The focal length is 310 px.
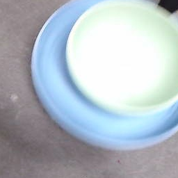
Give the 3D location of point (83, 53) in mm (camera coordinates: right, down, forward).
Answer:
(-6, -39, 342)

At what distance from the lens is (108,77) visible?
1.130 ft

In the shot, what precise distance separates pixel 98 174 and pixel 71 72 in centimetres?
11.8

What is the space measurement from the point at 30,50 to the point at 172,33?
19.3 cm

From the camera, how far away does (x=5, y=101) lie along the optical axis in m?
0.395

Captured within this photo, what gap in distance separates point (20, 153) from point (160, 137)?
156 mm

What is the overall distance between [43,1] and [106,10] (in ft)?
0.531

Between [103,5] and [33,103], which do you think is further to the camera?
[33,103]

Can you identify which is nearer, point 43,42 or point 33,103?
point 43,42

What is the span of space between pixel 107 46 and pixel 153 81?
0.216 feet

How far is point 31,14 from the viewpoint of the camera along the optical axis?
0.471 metres

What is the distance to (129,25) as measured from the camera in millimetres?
366

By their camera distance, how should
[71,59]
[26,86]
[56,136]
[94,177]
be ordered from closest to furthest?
[71,59], [94,177], [56,136], [26,86]

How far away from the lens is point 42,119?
0.384m

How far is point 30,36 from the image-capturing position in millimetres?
450

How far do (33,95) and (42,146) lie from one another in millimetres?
69

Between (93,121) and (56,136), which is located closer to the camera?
(93,121)

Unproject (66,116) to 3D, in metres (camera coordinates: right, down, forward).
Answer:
(-0.023, 0.028, 0.328)

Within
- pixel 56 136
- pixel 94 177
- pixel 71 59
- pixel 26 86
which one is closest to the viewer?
pixel 71 59

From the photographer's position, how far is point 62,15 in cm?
37.7

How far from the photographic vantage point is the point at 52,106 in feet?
1.095

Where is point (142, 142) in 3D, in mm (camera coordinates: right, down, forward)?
(54, 55, 318)

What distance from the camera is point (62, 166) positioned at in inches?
14.01
